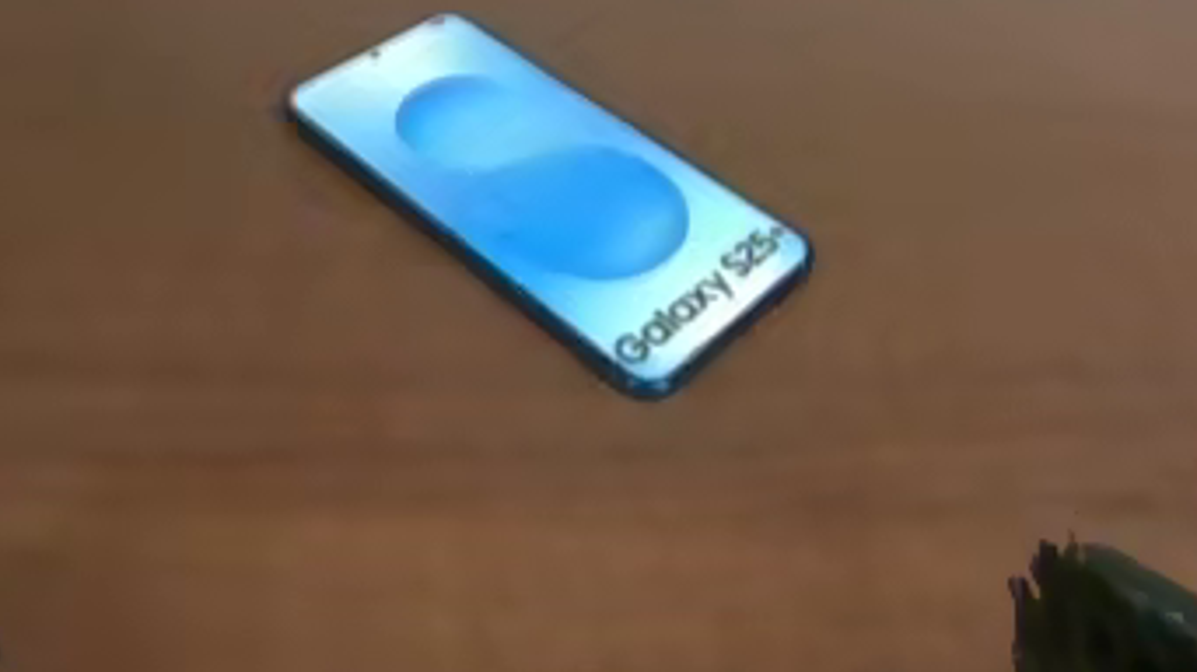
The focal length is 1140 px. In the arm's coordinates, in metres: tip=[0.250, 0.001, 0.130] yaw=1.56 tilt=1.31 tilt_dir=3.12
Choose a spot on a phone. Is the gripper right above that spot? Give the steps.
Phone: at (617, 243)
Where the gripper would land: below the image
Gap right in the image ≈ 0.031 m
Gap up in the image ≈ 0.182 m
Image right, in the arm's axes = (cos(yaw), sin(yaw)) = (cos(1.56), sin(1.56)) = (0.011, 1.000)
Image up, in the arm's axes = (-sin(yaw), cos(yaw)) = (-1.000, 0.011)
Move = gap right · image right + gap up · image up = 0.031 · (0.011, 1.000) + 0.182 · (-1.000, 0.011) = (-0.182, 0.033) m
Target = tip + move = (0.250, 0.001) + (-0.182, 0.033) = (0.068, 0.034) m
Length of the move = √((-0.182)² + 0.033²) = 0.185 m
Lined up (within 0.02 m)? 0.185 ≥ 0.02, so no
